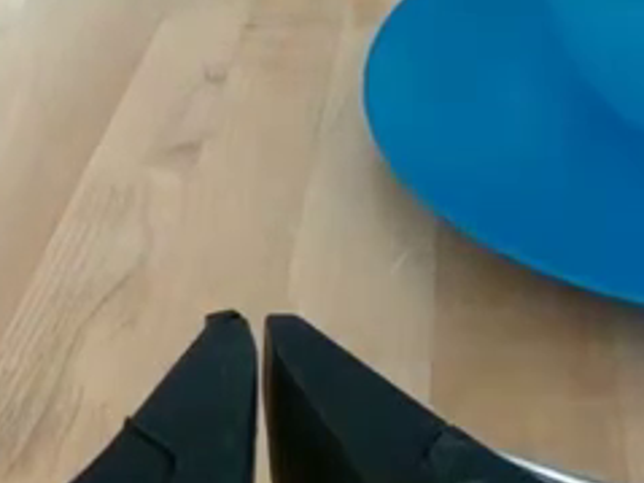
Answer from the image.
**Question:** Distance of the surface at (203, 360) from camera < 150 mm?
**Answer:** yes

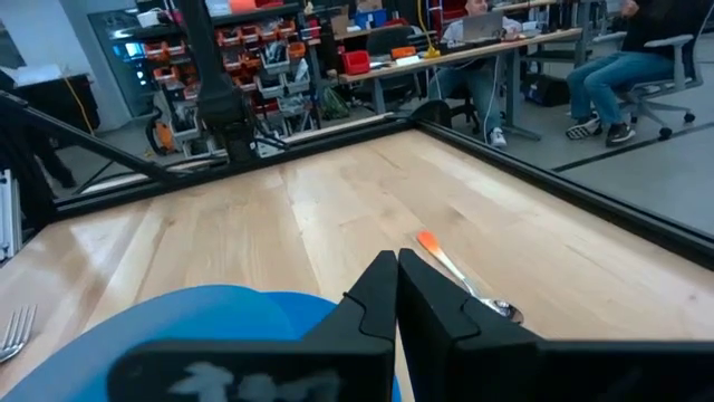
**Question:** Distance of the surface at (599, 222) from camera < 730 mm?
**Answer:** yes

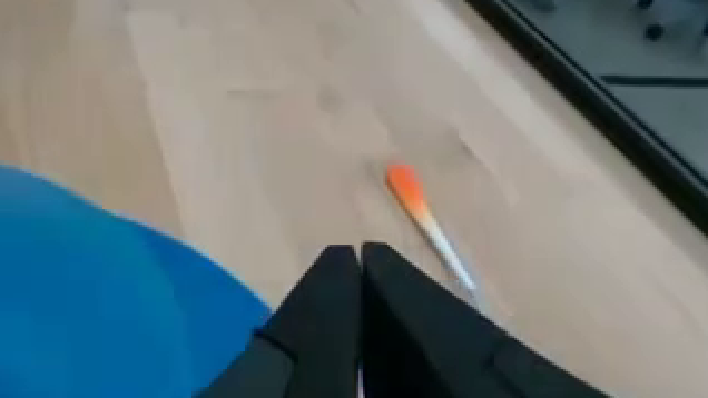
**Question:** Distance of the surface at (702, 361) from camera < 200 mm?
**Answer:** no

